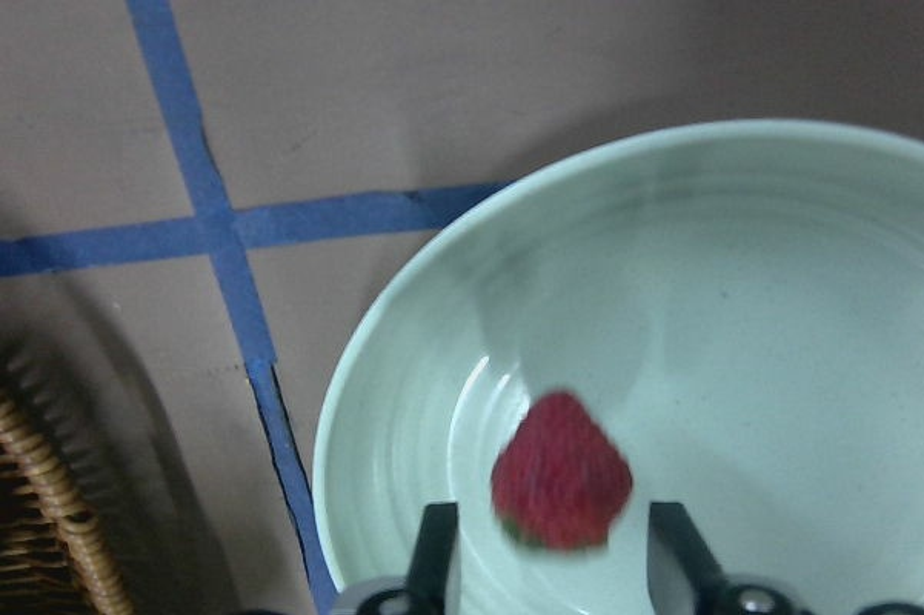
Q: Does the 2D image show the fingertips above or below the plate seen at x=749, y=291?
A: The fingertips appear below the plate seen at x=749, y=291 in the 2D image.
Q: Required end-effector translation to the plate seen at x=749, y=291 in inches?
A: 1.7 inches to the right, 2.1 inches up and 0.7 inches forward from the fingertips.
